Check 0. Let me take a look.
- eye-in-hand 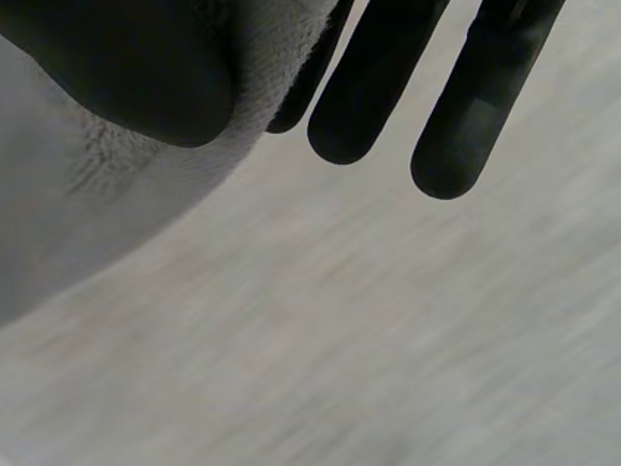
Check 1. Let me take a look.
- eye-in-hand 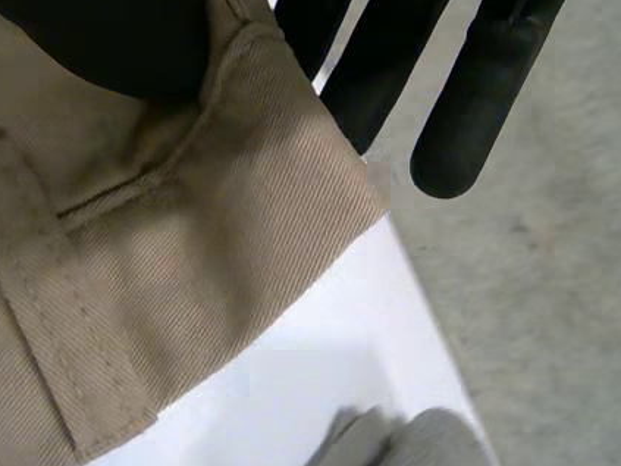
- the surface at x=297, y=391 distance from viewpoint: 31 centimetres
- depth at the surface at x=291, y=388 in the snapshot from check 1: 30 centimetres
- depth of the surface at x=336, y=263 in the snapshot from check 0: 55 centimetres
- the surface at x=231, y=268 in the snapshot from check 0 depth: 53 centimetres
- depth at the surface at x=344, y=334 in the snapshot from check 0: 55 centimetres
